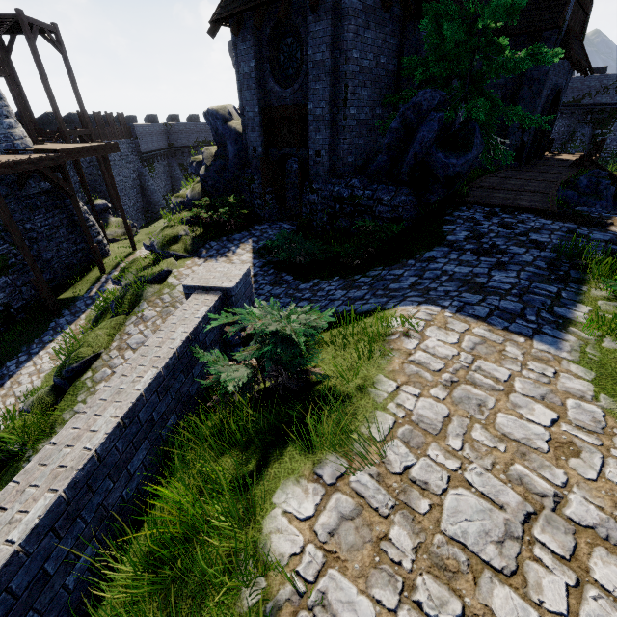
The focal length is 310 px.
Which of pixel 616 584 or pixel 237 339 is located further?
pixel 237 339

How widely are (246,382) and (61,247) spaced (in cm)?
1724

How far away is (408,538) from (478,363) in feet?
7.26

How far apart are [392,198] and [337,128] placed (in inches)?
129

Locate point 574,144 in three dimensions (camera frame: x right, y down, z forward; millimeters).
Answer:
(30052, -18598, 34906)

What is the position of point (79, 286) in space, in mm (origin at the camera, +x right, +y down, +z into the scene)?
(-11429, -1083, 15398)

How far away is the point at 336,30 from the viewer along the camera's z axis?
9.49 m

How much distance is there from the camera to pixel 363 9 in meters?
9.38

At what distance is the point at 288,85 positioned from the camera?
461 inches

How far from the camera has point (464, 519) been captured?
227cm

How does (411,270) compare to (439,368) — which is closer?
(439,368)

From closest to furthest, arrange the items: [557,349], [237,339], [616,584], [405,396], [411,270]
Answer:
[616,584] < [405,396] < [557,349] < [237,339] < [411,270]

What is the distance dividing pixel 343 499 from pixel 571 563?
151cm

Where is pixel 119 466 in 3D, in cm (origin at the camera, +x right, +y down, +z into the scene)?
(-196, 163, 320)

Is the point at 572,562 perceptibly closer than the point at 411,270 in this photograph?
Yes

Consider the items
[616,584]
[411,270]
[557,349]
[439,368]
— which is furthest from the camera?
[411,270]

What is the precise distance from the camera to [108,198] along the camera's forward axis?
25.8 metres

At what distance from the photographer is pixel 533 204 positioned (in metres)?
9.86

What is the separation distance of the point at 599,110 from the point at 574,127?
7.54 ft

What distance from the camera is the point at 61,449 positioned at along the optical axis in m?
2.88

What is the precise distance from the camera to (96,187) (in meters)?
25.1

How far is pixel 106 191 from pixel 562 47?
3116cm

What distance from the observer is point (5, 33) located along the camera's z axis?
20.2 meters
